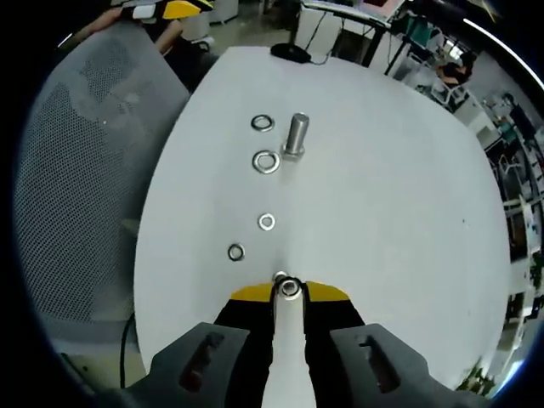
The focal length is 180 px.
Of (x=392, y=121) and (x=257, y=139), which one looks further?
(x=392, y=121)

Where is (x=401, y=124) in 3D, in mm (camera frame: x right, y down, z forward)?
(264, -177, 311)

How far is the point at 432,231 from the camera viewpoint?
0.746 ft

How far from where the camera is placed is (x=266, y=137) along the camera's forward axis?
248 millimetres

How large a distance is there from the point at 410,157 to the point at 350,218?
0.20 meters

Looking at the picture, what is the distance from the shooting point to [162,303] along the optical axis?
0.507ft

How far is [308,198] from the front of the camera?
0.725 ft

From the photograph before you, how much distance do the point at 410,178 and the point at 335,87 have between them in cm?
24.4

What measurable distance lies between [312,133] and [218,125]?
0.15m

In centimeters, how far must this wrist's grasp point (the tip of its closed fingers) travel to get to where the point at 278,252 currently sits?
6.9

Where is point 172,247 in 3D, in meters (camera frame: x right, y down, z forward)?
(-0.133, 0.053, 0.181)

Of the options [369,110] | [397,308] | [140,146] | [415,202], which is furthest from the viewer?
[369,110]

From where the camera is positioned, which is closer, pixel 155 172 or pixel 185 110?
pixel 155 172

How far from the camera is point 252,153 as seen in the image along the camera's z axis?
23.5 centimetres

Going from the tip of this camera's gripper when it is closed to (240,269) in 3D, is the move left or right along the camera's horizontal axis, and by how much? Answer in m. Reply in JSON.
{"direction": "left", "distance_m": 0.058}

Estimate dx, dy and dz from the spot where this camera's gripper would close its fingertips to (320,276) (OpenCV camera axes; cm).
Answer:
(3.1, 2.8, 6.2)

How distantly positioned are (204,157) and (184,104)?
0.515ft

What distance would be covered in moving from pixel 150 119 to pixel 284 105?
0.23 metres

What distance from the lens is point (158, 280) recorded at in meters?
0.16

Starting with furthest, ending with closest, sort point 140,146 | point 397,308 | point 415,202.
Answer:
point 415,202 → point 140,146 → point 397,308

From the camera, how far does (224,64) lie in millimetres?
323

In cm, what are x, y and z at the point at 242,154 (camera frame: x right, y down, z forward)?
(-5.5, -6.7, 23.3)

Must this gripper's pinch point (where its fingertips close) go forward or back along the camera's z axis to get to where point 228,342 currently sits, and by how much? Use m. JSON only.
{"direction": "back", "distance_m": 0.078}

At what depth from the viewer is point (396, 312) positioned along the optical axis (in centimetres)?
17.8

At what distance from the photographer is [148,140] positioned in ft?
0.72

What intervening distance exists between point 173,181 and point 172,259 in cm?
10.3

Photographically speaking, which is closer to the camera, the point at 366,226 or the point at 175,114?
the point at 366,226
